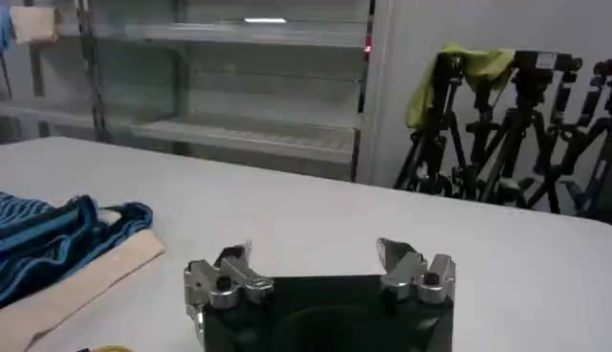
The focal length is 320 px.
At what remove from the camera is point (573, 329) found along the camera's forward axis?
279 mm

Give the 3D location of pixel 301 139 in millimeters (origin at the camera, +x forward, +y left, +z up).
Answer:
(1212, 31, 163)

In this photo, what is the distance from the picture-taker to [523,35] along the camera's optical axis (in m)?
1.28

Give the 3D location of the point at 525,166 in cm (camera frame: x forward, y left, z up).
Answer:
(127.3, -87.5, 6.1)

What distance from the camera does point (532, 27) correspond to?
49.66 inches

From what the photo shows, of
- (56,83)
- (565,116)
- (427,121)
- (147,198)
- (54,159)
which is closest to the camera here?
(147,198)

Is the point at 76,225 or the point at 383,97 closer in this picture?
the point at 76,225

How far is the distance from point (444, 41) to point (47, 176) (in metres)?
1.42

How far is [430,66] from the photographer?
1024 millimetres

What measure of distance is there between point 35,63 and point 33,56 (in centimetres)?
3.4

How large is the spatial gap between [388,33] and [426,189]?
2.412 ft

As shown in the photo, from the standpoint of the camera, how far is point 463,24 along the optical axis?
4.294ft

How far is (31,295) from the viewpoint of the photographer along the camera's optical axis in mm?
278

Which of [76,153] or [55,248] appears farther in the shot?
[76,153]

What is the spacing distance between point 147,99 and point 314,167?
0.78 metres

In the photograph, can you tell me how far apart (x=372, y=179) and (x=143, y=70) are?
1.11 m

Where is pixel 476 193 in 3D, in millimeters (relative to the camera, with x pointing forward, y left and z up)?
(1096, -581, -40)

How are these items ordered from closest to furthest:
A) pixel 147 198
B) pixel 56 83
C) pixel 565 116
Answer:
pixel 147 198 → pixel 565 116 → pixel 56 83

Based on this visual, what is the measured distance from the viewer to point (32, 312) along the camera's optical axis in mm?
261

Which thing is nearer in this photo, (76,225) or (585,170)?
(76,225)

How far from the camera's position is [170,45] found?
1.42 metres

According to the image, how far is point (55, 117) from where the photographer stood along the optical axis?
1.33 meters

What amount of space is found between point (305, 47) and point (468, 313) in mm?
1264
